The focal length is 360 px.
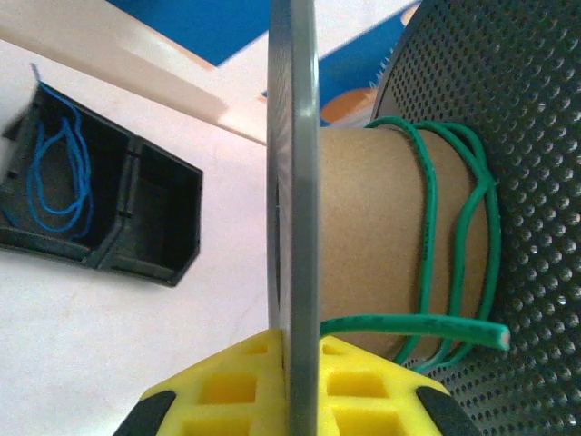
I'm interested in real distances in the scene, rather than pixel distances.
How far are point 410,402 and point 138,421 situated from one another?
45 mm

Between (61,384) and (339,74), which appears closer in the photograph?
(61,384)

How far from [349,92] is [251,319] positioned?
0.517 meters

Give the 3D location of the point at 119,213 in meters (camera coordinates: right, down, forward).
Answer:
(-0.206, -0.004, 0.427)

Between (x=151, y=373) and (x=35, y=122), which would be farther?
(x=151, y=373)

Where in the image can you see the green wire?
(428, 226)

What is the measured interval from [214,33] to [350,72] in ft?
0.955

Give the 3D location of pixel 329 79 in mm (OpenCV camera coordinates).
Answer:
(78, -277, 714)

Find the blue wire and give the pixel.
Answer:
[54,173]

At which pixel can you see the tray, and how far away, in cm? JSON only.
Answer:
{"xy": [163, 218], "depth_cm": 56.3}

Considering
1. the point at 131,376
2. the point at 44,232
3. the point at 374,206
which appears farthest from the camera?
the point at 131,376

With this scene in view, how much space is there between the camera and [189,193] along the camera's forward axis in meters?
0.556

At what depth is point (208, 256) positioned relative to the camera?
63.1 centimetres

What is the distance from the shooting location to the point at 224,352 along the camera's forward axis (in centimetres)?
8.0

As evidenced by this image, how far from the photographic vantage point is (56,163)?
43.7 centimetres

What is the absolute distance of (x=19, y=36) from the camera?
461 mm

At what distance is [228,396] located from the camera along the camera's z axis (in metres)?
0.072

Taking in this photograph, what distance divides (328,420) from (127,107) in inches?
24.85

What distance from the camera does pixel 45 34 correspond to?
0.471 meters

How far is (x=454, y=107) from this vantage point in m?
0.140
